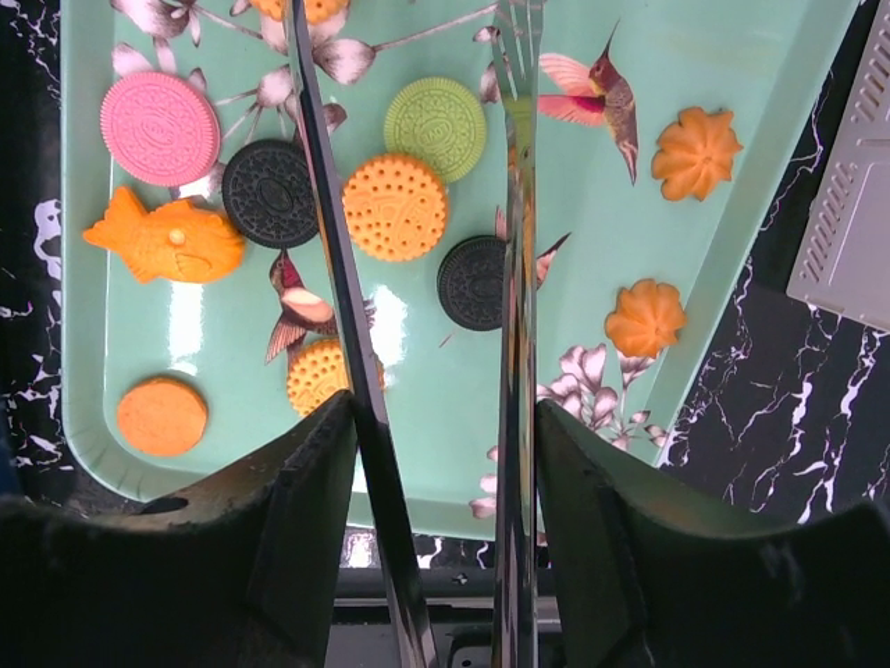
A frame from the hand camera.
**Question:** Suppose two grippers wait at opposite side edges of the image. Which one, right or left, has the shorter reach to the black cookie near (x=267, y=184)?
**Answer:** left

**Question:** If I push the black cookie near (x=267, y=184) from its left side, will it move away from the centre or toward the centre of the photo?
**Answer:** toward the centre

